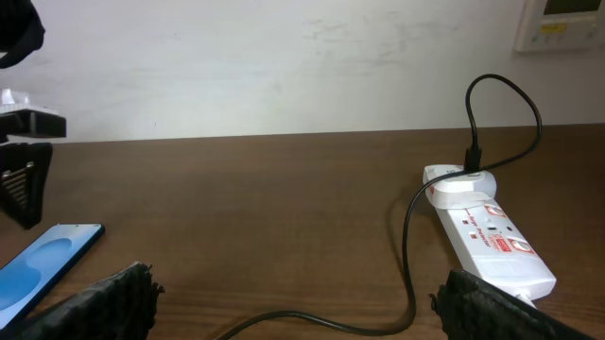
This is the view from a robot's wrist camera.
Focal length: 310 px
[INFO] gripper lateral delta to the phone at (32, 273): Left 29 cm
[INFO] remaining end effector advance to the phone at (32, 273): 17 cm
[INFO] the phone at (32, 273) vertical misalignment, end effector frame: Down 16 cm
